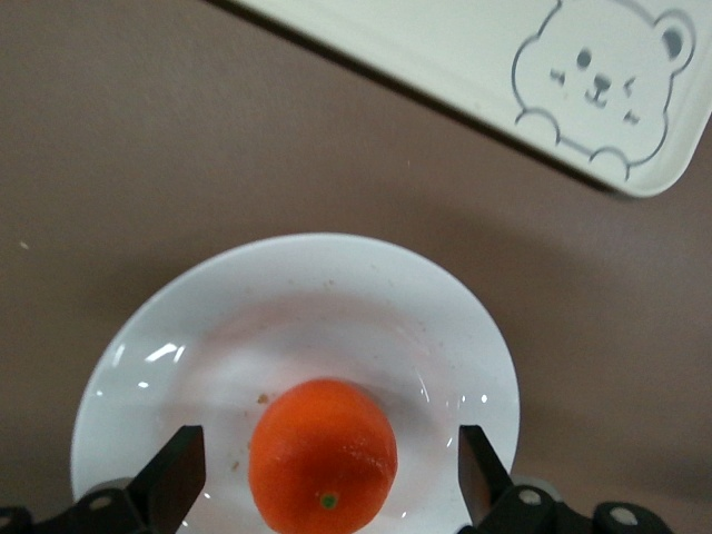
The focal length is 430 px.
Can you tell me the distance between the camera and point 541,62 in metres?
0.235

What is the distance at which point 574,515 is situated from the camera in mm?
104

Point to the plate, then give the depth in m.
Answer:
(334, 289), 0.213 m

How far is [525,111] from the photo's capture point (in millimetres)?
238

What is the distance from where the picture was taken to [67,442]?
22.0cm

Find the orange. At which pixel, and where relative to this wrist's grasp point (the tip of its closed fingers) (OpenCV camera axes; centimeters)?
[323,456], offset (-0.5, 1.8, 2.3)

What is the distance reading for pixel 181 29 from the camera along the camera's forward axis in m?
0.198

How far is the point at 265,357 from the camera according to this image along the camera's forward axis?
228mm

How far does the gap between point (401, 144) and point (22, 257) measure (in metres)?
0.193

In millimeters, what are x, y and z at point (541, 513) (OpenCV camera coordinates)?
(41, 55, 97)

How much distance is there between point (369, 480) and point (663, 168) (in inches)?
9.89

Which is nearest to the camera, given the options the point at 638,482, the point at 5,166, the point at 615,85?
the point at 5,166

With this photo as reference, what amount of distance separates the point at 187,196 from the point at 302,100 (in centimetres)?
7.4

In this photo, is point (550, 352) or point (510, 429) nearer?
point (510, 429)

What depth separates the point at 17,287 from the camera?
0.202 meters

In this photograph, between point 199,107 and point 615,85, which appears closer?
point 199,107

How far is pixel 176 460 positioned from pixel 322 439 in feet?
0.247

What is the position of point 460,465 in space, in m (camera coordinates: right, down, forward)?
(0.034, 0.066, 0.147)

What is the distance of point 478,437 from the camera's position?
5.38 inches
